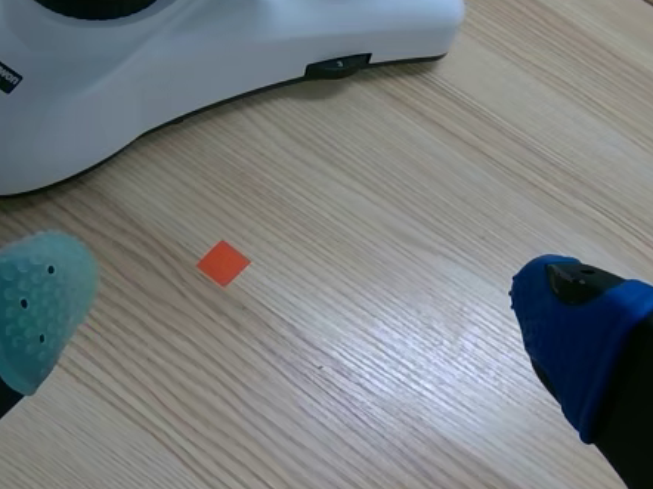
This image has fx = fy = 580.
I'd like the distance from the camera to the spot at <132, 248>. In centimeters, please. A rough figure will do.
28 centimeters
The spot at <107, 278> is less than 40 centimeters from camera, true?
yes
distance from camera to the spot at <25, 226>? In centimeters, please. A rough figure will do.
28 centimeters
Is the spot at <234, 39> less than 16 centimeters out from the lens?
no
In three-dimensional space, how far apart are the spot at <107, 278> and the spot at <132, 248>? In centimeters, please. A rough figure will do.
2 centimeters
